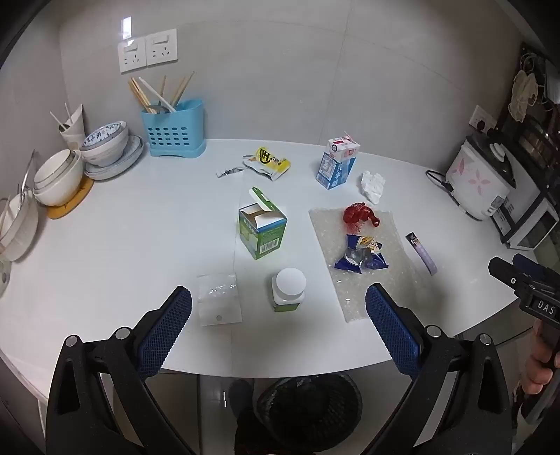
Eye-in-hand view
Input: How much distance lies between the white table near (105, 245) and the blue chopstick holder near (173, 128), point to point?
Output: Straight line: 11.8 in.
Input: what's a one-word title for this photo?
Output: countertop
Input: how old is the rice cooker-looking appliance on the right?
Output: i can't tell its age from a photo.
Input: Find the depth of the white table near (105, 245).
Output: 12.2 in, roughly.
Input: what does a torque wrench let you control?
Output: how tightly a bolt is turned
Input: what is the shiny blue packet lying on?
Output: it's lying on a flat greyish sheet on the white surface.
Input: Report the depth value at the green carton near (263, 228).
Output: That's 11.1 in.
